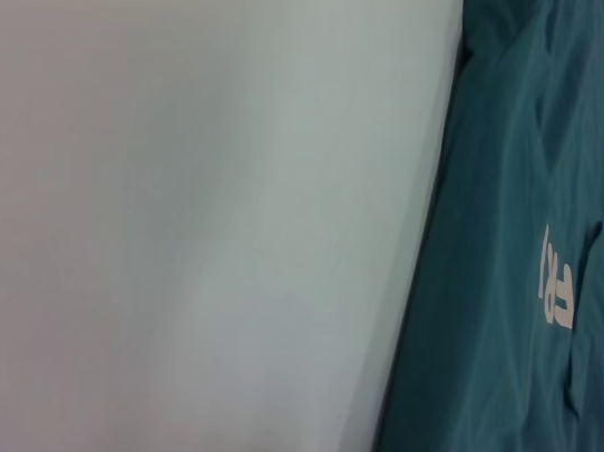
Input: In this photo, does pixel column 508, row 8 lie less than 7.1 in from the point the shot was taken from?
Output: No
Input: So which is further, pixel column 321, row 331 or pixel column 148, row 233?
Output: Pixel column 321, row 331
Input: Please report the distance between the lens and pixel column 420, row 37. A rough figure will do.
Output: About 10 in
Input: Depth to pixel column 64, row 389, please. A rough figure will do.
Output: About 4 in
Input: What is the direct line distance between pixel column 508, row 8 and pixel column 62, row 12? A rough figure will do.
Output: About 9 in
